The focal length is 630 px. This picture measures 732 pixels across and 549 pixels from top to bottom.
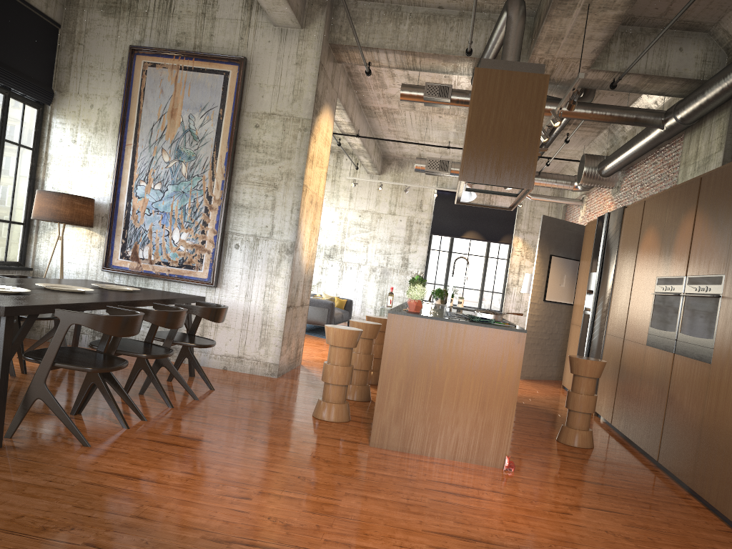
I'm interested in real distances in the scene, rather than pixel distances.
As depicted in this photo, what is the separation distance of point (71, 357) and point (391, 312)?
2682 millimetres

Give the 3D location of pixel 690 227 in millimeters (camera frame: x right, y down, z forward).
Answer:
(3318, -687, 6471)

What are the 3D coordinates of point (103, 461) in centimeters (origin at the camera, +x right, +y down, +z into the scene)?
(-184, 117, 444)

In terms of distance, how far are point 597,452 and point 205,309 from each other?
4.46m

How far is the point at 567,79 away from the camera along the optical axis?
8916 mm

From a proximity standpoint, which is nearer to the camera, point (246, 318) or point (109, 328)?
point (109, 328)

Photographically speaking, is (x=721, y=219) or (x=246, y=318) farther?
(x=246, y=318)

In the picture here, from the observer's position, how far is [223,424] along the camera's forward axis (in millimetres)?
5833

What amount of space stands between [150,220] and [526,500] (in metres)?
6.23

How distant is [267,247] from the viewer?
8569 millimetres

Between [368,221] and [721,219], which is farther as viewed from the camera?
[368,221]

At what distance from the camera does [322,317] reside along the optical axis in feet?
48.2

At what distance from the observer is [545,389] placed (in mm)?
11103

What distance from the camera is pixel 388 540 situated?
12.4ft

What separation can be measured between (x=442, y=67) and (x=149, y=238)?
4807 millimetres

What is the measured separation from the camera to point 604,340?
909 cm

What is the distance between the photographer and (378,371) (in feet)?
30.2

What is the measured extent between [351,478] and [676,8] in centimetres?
684

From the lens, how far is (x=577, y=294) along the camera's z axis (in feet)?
37.2

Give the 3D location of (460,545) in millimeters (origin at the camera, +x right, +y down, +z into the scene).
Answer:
(575, 1523, 3846)

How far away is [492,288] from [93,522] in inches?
661

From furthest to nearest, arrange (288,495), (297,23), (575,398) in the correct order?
(297,23), (575,398), (288,495)

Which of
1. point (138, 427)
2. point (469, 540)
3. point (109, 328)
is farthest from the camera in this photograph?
point (138, 427)
